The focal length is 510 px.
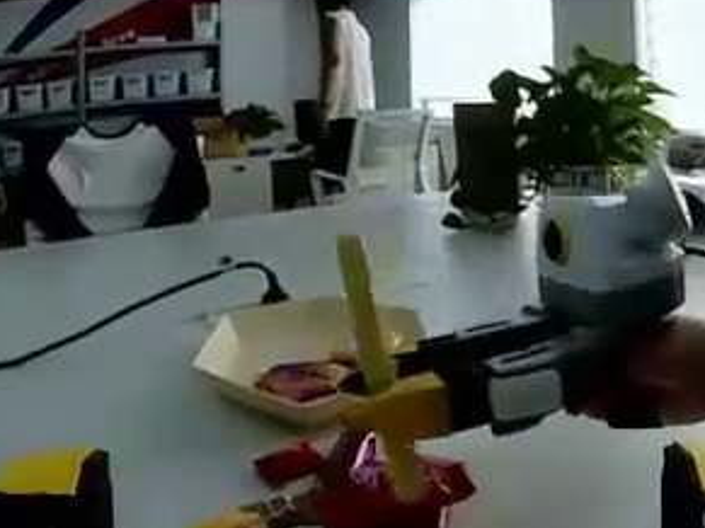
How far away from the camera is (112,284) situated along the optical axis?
70.0 cm

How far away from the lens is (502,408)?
211 mm

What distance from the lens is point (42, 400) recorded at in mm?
384

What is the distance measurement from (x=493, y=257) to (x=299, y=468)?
546 millimetres

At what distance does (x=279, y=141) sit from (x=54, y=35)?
2987 millimetres

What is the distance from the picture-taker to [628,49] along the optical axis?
7.306ft

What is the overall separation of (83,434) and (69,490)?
317 millimetres

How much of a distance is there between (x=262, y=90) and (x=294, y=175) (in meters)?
2.233

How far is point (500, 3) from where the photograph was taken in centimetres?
307.5

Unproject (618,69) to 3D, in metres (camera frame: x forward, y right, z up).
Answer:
(0.798, 0.490, 0.356)

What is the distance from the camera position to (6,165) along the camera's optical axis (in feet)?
12.811

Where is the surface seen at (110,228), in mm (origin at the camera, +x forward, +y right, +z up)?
(1073, -556, 72)

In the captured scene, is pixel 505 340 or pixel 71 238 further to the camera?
pixel 71 238

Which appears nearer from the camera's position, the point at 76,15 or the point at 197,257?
the point at 197,257

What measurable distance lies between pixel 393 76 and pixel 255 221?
12.142ft

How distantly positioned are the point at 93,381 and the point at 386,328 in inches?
11.34

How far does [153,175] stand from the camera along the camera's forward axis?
1.137 meters

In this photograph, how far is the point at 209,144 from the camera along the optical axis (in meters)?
2.845

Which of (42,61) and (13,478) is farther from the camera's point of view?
(42,61)

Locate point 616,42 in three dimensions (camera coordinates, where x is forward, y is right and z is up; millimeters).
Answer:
(2285, 1411, 1182)

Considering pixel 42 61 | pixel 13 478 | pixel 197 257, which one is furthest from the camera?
pixel 42 61

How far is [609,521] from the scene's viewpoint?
9.47 inches

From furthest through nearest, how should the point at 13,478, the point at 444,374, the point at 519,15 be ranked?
the point at 519,15
the point at 444,374
the point at 13,478
